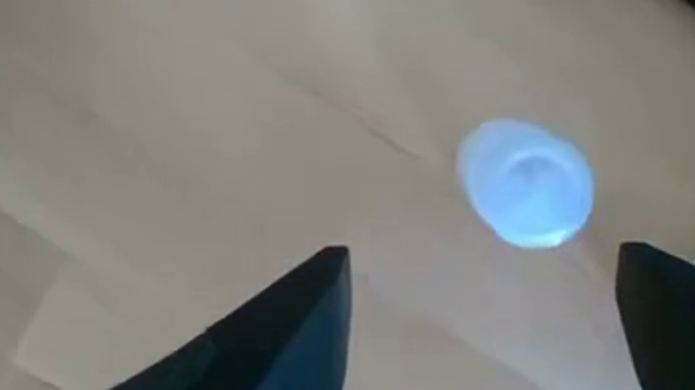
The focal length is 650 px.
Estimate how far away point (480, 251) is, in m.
0.246
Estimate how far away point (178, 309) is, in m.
0.243
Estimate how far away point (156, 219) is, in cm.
23.9
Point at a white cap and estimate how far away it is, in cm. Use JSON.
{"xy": [526, 180], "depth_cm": 24.0}
